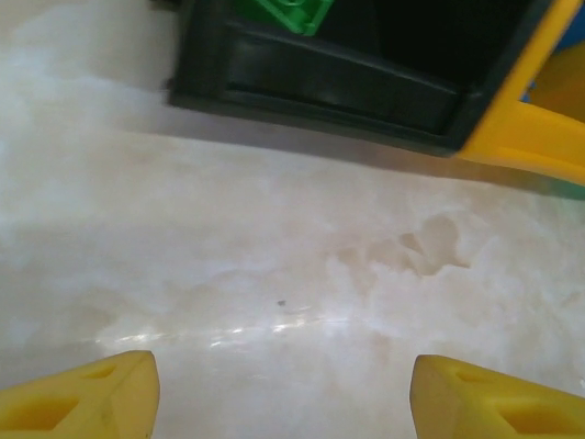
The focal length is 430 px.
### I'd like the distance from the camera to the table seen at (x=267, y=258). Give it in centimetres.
15.6

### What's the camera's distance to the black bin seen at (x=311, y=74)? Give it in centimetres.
13.6

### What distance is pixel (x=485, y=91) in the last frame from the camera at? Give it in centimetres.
16.7

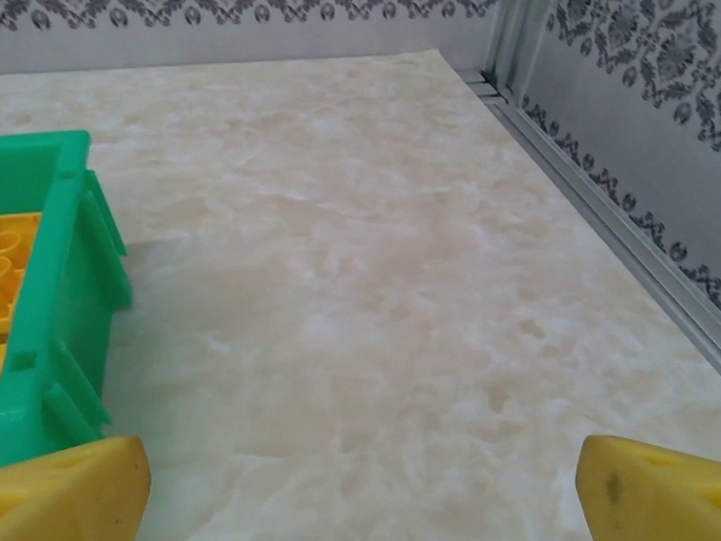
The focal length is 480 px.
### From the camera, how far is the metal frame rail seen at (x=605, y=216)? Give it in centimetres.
36.9

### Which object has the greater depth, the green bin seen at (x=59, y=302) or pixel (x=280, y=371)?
pixel (x=280, y=371)

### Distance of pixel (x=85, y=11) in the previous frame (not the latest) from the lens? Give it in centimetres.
14.1

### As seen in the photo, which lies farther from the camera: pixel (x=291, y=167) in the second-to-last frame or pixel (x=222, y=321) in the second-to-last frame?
pixel (x=291, y=167) in the second-to-last frame

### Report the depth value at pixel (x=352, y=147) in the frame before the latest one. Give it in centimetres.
19.1

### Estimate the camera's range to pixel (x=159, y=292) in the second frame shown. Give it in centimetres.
24.9

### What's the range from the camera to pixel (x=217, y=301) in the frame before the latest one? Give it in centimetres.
14.3

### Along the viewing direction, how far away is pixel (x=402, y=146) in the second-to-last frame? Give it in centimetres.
16.9

